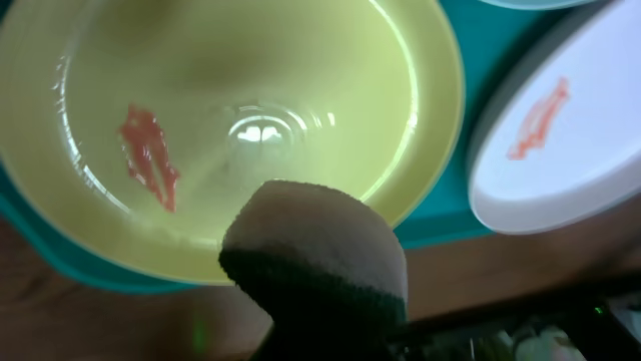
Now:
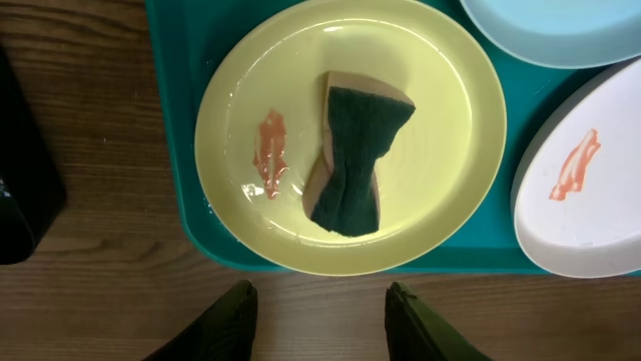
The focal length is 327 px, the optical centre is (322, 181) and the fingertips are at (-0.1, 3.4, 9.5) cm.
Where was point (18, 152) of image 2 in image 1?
out of view
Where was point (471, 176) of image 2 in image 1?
[422, 147]
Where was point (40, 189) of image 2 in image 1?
out of view
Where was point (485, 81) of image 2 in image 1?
[433, 34]
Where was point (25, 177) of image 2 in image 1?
out of view
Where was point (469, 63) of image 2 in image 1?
[409, 9]
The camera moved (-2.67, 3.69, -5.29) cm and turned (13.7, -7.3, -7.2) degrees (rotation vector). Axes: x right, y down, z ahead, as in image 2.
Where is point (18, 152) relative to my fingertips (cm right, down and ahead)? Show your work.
Match in image 1: out of view, so can't triangulate
Depth ≈ 18.1 cm
Right of the camera ≈ -17.1 cm
Down from the camera ≈ -1.6 cm
Offset = (right, down, depth) - fingertips = (-17.1, -1.6, 18.1) - (-0.1, 3.4, 9.5) = (-17.0, -5.0, 8.6) cm
Would the fingertips close on that exact spot? no
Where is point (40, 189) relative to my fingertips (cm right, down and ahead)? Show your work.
Match in image 1: out of view, so can't triangulate
Depth ≈ 19.4 cm
Right of the camera ≈ -17.0 cm
Down from the camera ≈ 0.4 cm
Offset = (right, down, depth) - fingertips = (-17.0, 0.4, 19.4) - (-0.1, 3.4, 9.5) = (-16.9, -3.0, 9.9) cm
Would the fingertips close on that exact spot? no
